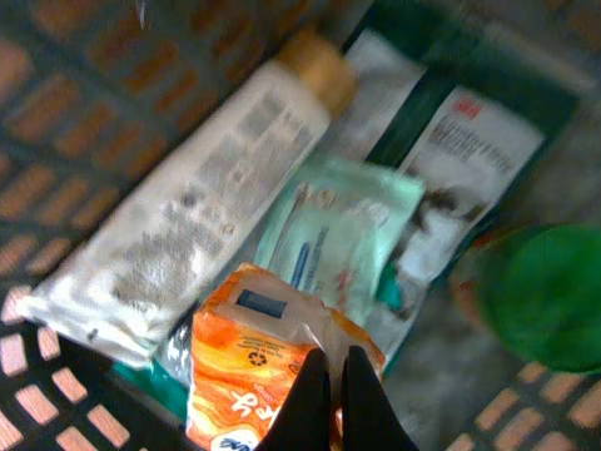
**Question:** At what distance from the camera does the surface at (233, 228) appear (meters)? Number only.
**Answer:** 0.229

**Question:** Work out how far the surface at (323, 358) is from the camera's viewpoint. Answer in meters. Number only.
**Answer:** 0.088

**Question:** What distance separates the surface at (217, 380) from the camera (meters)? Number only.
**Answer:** 0.105

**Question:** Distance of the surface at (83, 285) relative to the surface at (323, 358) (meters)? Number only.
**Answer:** 0.180

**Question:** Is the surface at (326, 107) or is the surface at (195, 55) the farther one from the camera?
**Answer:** surface at (326, 107)

